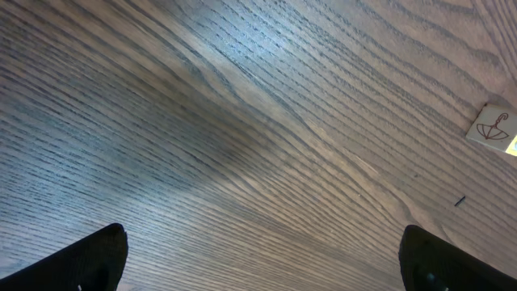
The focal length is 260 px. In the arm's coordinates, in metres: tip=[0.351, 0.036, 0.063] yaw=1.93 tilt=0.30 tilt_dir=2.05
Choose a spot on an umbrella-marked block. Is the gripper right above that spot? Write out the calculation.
Umbrella-marked block: pixel (493, 132)
Going straight down, the gripper lands at: (222, 153)
Offset right in the image: about 0.205 m
Offset up in the image: about -0.001 m
Image right, in the arm's axes = (cos(yaw), sin(yaw)) = (cos(1.93), sin(1.93)) = (-0.352, 0.936)
Image up, in the arm's axes = (-sin(yaw), cos(yaw)) = (-0.936, -0.352)
Move = offset right * image right + offset up * image up = 0.205 * (-0.352, 0.936) + (-0.001) * (-0.936, -0.352) = (-0.071, 0.192) m
Goal = tip + move = (0.351, 0.036) + (-0.071, 0.192) = (0.280, 0.228) m
Length of the move = sqrt((-0.071)^2 + 0.192^2) = 0.205 m
Lined up (within 0.02 m)? 0.205 >= 0.02, so no
